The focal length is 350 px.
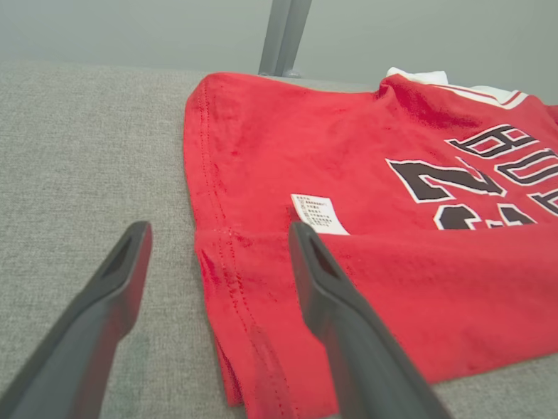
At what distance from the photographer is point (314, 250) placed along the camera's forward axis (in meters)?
0.099

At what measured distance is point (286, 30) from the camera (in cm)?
60.3

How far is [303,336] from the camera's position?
146 millimetres

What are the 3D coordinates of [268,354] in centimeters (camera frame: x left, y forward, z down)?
(0.4, 13.4, 5.6)

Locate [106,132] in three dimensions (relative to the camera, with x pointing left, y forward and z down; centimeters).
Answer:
(11.0, 21.0, -5.0)

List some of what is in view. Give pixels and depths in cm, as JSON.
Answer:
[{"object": "garment", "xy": [395, 253], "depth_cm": 18.1}]

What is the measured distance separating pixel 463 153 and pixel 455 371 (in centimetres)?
18.2

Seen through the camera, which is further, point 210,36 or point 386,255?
point 210,36

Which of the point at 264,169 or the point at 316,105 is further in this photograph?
the point at 316,105

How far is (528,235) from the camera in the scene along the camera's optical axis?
227 millimetres

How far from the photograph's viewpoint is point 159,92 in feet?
0.858

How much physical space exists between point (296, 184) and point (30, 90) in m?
0.204

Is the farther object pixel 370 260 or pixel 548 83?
pixel 548 83

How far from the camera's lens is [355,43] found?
66.6 cm

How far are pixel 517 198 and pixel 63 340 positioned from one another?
0.284 m

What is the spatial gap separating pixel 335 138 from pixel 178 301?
163mm

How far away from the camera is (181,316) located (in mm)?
139

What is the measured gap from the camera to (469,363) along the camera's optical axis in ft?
0.530
